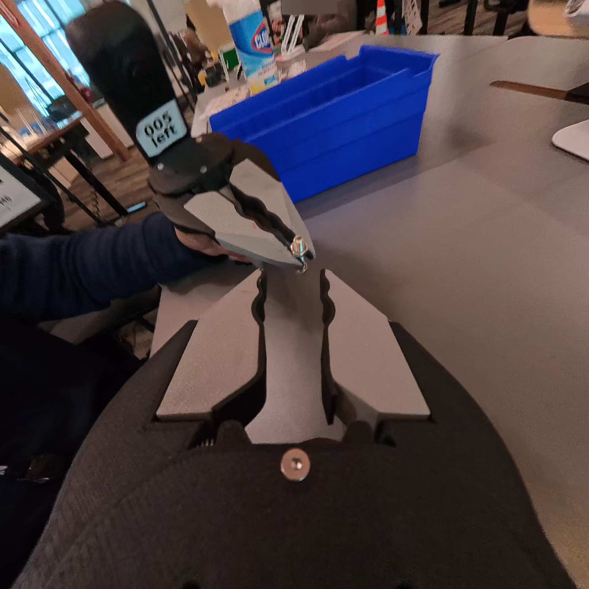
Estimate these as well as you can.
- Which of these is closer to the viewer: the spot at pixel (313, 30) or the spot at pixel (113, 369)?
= spot at pixel (113, 369)
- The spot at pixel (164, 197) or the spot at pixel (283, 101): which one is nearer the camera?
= spot at pixel (164, 197)
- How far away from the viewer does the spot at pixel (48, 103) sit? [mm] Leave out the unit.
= 4336
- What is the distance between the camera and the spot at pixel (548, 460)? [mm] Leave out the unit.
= 131
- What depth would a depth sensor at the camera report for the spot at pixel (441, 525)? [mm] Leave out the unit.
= 42
